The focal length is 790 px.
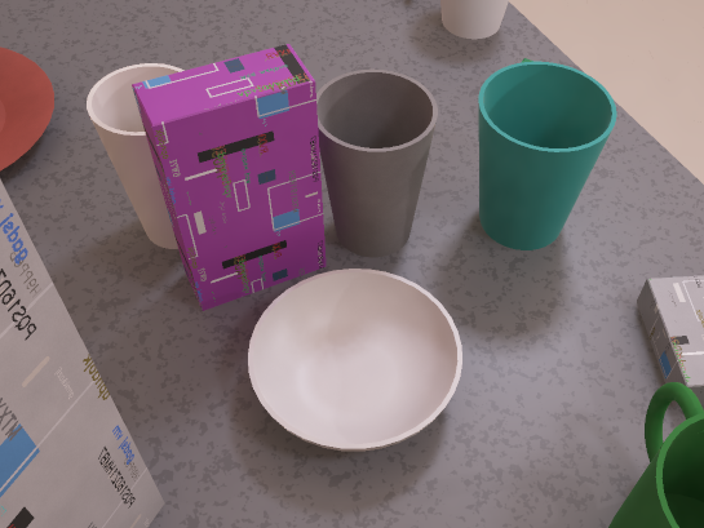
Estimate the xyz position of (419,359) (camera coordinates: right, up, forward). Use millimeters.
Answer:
(43, -62, 505)

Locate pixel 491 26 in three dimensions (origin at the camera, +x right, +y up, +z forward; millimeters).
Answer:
(128, 217, 726)

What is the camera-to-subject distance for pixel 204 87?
0.435 m

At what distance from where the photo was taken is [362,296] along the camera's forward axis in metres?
0.526

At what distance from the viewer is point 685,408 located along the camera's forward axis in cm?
39.2

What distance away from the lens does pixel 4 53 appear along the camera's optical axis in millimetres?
695

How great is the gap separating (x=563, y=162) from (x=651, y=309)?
0.119m

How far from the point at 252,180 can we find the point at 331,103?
8.8 cm

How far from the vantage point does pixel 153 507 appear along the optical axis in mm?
442

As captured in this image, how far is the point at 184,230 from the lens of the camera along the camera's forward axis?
0.478 meters

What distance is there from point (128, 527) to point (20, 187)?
0.992 ft

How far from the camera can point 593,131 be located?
1.744 ft

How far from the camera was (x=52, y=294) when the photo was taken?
299mm

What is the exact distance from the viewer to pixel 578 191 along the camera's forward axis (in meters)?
0.530

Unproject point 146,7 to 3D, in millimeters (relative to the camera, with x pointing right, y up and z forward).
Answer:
(-189, 238, 763)
